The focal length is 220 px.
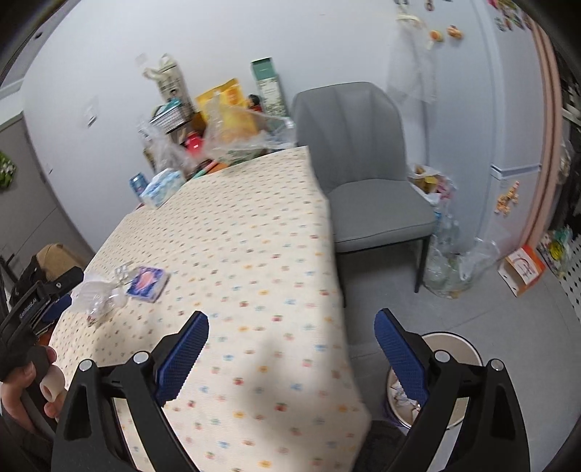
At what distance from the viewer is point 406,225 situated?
675 mm

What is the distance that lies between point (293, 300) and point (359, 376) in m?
0.752

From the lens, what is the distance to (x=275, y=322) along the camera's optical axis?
0.686 ft

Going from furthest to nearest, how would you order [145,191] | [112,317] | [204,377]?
[145,191], [112,317], [204,377]

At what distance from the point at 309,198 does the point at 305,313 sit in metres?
0.217

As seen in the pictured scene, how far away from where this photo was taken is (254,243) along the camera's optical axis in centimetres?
31.2

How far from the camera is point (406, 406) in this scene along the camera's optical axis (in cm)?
47.7

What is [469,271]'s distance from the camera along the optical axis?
0.689m

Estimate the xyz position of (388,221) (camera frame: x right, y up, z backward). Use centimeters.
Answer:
(33.7, 9.6, -71.4)

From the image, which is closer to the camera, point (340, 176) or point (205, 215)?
point (205, 215)

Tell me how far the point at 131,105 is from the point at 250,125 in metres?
0.859

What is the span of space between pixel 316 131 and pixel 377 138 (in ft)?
0.878

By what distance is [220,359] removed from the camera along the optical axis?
0.625 ft

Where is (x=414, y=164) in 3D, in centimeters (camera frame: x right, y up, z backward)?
(68.8, 47.1, -104.1)

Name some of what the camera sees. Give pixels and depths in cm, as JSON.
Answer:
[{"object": "bin", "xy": [457, 350], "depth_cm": 38.5}, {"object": "packet", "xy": [148, 284], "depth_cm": 28.3}, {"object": "grey chair", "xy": [363, 181], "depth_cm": 94.2}]

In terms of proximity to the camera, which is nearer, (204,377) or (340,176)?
(204,377)

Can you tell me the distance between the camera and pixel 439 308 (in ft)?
2.736

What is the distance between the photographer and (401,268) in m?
1.055
